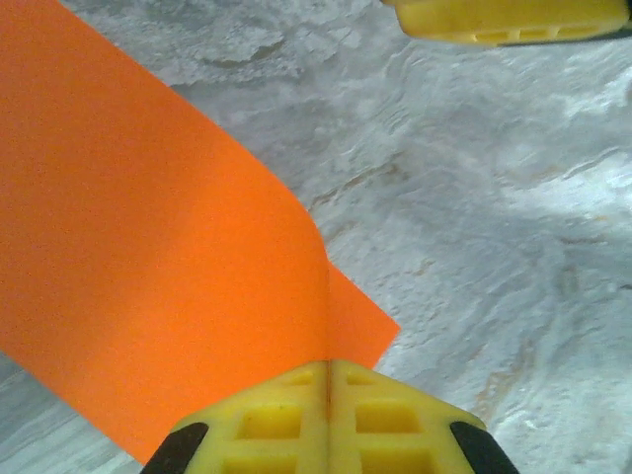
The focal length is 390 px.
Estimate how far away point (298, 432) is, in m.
0.072
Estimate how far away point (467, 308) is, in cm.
18.4
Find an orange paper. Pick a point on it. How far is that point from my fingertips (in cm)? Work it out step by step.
Where the fingertips would meet: pixel (326, 383), depth: about 9.3 cm
Orange paper: pixel (170, 280), depth: about 14.5 cm
Ahead = object depth - fingertip depth = 14.5 - 9.3 = 5.2 cm
Right of the fingertips: about -5.8 cm
Down from the fingertips: about -1.9 cm
Total distance = sqrt(ahead^2 + right^2 + down^2) = sqrt(5.2^2 + (-5.8)^2 + (-1.9)^2) = 8.0 cm
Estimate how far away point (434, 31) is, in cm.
12.4
